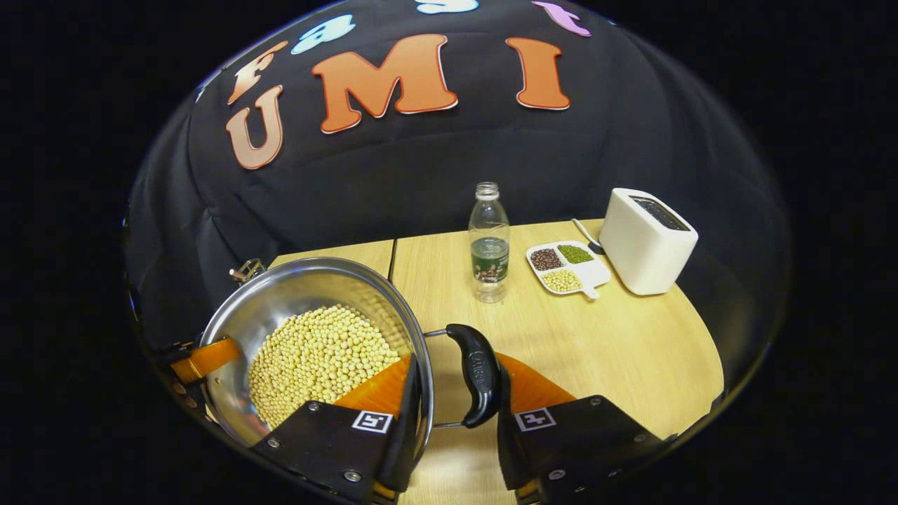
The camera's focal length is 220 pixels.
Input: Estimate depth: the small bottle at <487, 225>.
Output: 28.7cm
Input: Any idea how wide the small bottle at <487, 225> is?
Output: 5.5cm
